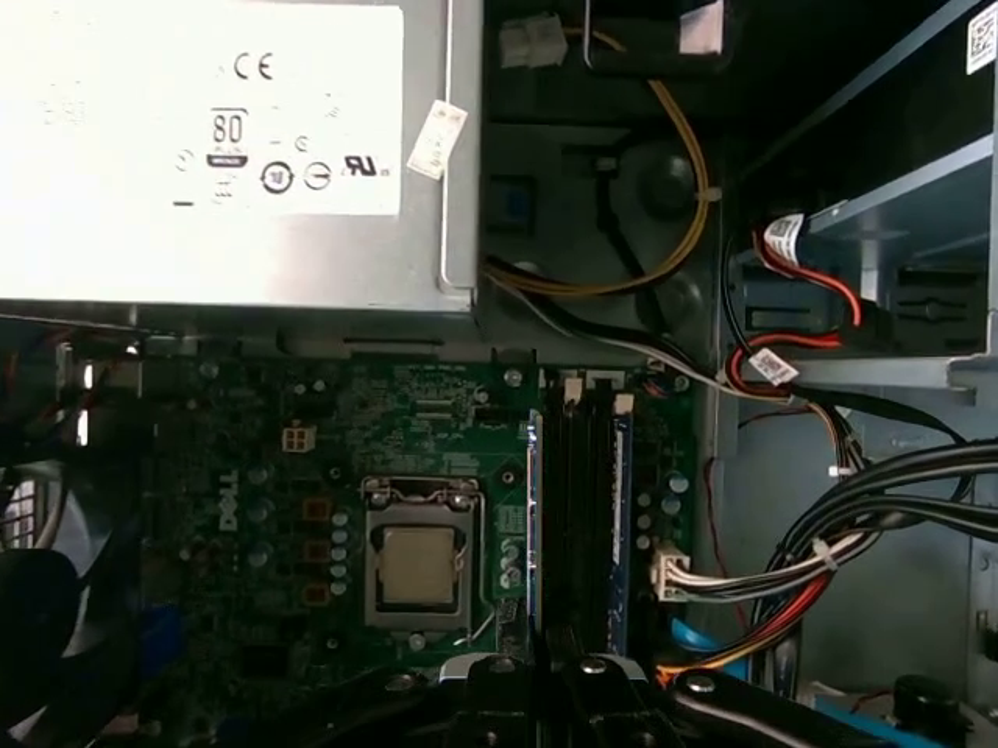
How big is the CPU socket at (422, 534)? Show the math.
Actual size ~ 6.6 cm
Edges: (422, 479), (422, 631)
Size in pixels = 631 - 479 = 152 px
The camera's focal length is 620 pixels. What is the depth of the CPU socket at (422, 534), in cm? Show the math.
Distance from the camera = focal length * actual size / size in pixels = 620 * 6.6 / 152 = 26.9 cm
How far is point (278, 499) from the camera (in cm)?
26.7
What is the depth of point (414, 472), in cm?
26.8
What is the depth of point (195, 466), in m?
0.267
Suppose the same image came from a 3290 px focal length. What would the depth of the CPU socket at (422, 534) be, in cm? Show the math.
Distance from the camera = focal length * actual size / size in pixels = 3290 * 6.6 / 152 = 142.9 cm
